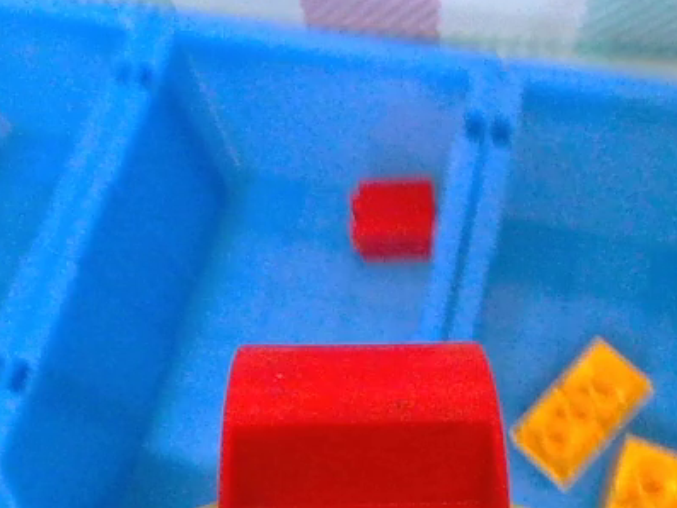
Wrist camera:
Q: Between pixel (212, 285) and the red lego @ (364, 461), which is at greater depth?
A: pixel (212, 285)
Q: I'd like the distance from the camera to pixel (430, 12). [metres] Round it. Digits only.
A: 0.43
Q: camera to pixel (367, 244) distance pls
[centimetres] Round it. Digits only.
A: 35
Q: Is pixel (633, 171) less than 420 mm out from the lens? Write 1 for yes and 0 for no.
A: 1
